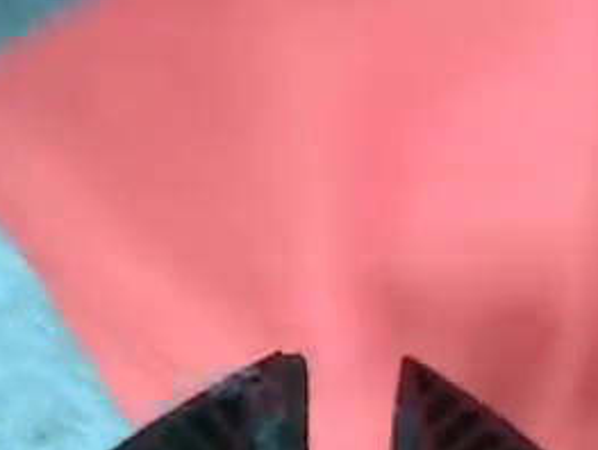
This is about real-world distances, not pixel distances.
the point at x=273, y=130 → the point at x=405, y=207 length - 0.024 m.
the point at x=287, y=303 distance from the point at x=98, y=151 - 0.039 m.
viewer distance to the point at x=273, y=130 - 0.154 m.
